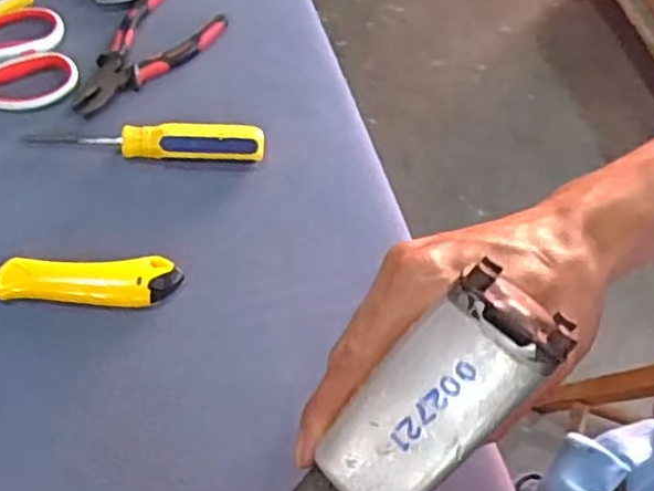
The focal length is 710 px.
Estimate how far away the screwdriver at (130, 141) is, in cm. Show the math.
Opposite edges: (23, 139), (265, 143)
Actual size across the view ~ 19.4 cm
Apparent size = sqrt((265 - 23)**2 + (143 - 139)**2) = 242 px
Distance from the camera = focal length * actual size / apparent size = 710 * 19.4 / 242 = 56.9 cm
